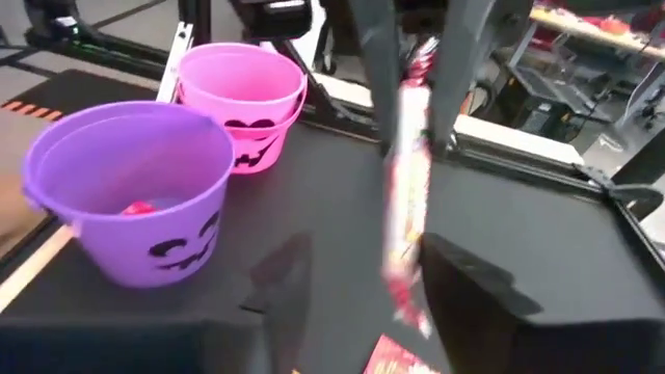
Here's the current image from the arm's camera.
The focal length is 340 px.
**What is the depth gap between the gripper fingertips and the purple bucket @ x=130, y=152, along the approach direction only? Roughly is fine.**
22cm

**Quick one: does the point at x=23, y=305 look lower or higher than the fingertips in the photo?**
Lower

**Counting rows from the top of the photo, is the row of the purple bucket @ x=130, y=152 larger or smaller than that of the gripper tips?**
Smaller

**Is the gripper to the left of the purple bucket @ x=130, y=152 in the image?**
No

